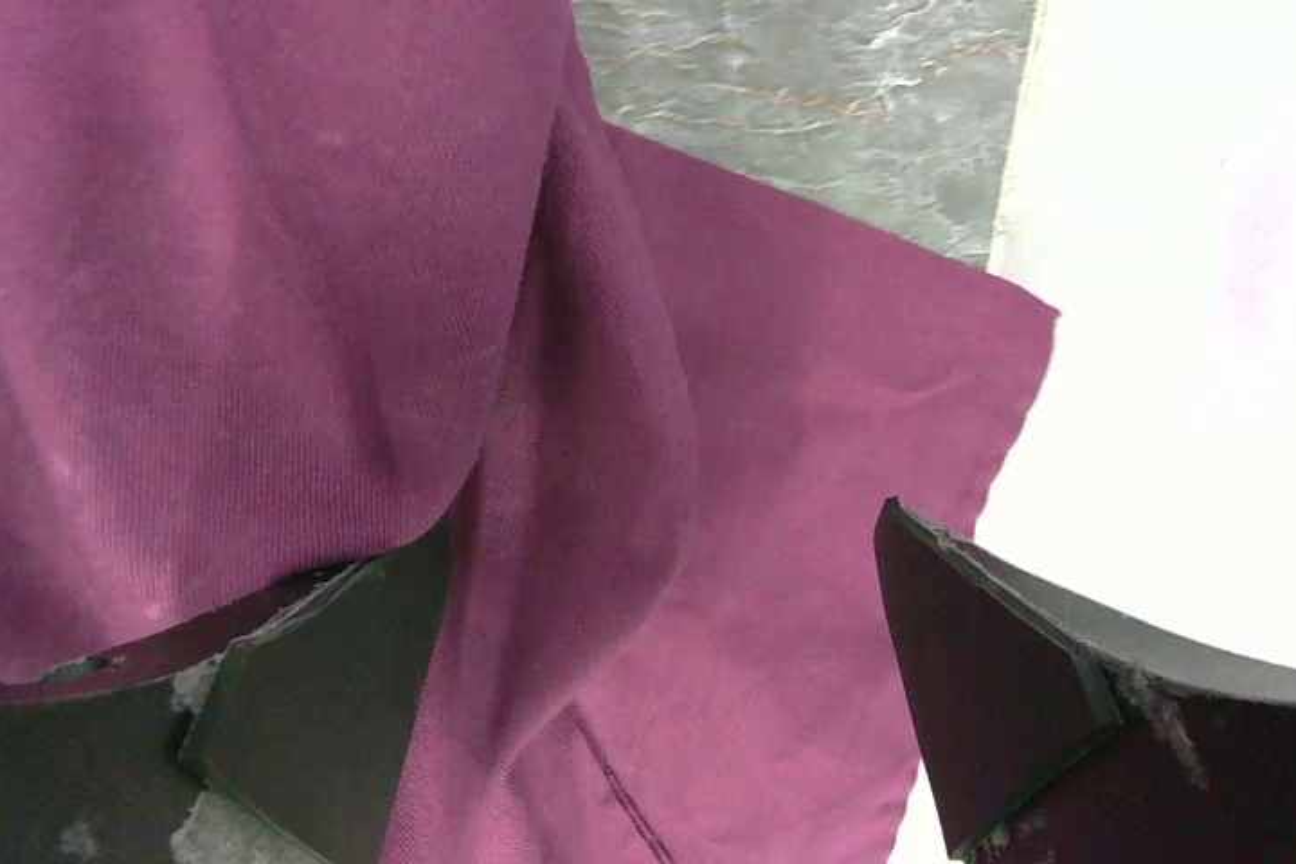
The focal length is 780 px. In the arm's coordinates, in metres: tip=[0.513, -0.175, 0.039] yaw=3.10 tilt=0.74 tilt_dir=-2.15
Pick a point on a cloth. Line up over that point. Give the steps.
Cloth: at (337, 301)
Going straight down, the gripper lands at: (650, 513)
Gap right in the picture ≈ -0.053 m
Gap up in the picture ≈ 0.044 m
Picture right, in the arm's axes = (cos(yaw), sin(yaw)) = (cos(3.10), sin(3.10)) = (-0.999, 0.042)
Picture up, in the arm's axes = (-sin(yaw), cos(yaw)) = (-0.042, -0.999)
Move = gap right * picture right + gap up * picture up = -0.053 * (-0.999, 0.042) + 0.044 * (-0.042, -0.999) = (0.051, -0.046) m
New position = tip + move = (0.513, -0.175) + (0.051, -0.046) = (0.564, -0.221) m
Distance to move = sqrt(0.051^2 + (-0.046)^2) = 0.069 m
Already lined up (within 0.02 m)? 0.069 >= 0.02, so no
